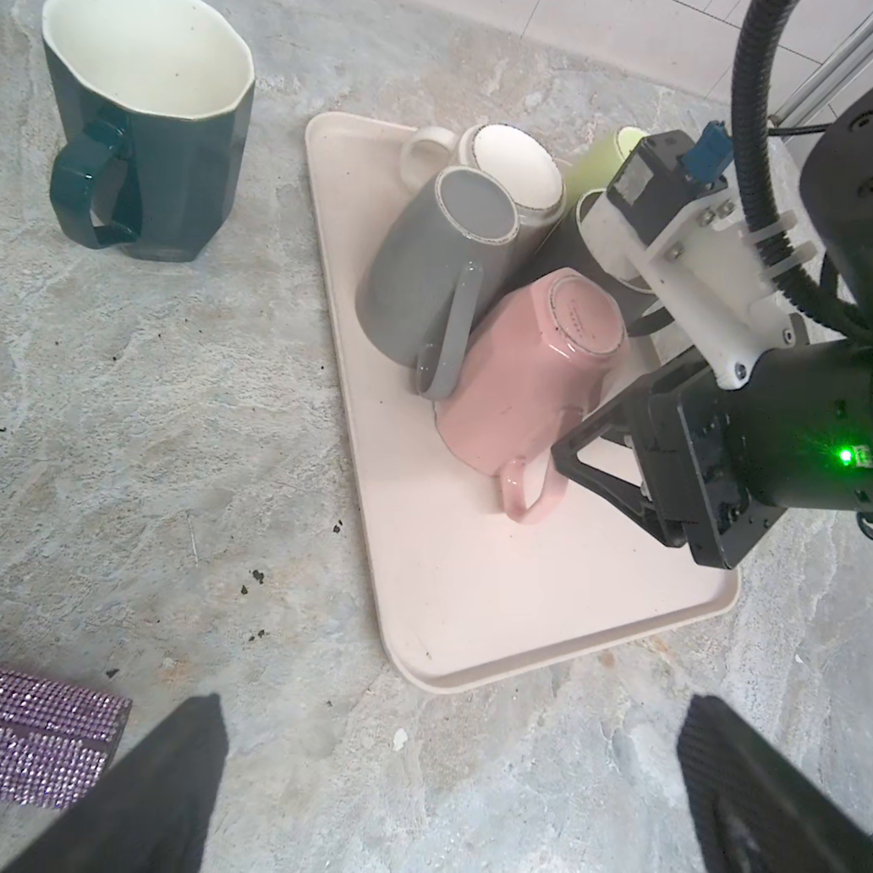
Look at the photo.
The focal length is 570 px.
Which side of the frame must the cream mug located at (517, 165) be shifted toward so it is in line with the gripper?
Left.
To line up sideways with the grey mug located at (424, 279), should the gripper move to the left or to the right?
Left.
